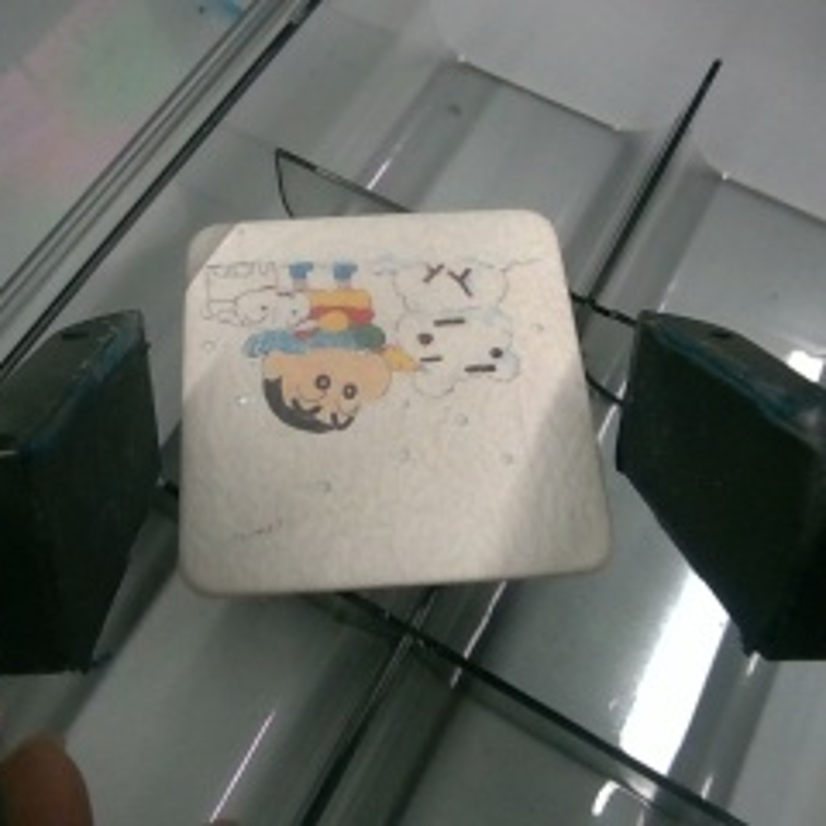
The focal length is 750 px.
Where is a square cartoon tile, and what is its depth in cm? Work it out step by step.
Pixel: (387, 397)
Endpoints: (185, 412), (587, 389)
Size in the image = √((587 - 185)² + (412 - 389)²) = 403 px
Real size ≈ 5.3 cm
Depth = focal length × real size / size in the image = 750 × 5.3 / 403 = 9.9 cm
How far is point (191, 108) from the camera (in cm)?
16.5
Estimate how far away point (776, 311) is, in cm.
14.8
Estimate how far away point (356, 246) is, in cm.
10.7
